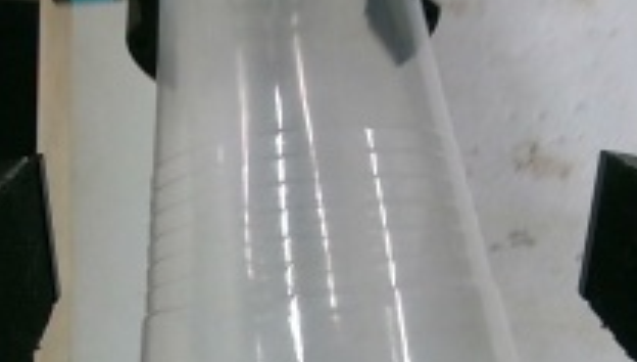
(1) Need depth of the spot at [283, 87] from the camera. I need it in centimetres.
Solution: Around 11.3 centimetres.
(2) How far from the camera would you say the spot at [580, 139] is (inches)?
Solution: The camera is 10.3 inches from the spot at [580, 139].
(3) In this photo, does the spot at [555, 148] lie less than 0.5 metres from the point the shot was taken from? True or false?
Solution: true
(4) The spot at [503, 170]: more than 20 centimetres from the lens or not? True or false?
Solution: true
